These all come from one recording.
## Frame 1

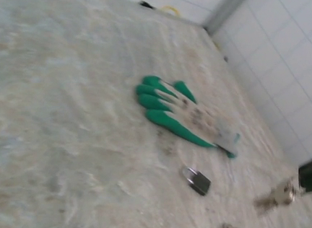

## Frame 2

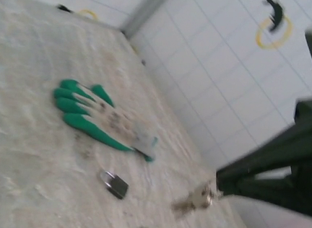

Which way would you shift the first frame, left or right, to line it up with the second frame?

left

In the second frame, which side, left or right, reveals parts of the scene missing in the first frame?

right

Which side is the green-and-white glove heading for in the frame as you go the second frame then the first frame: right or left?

right

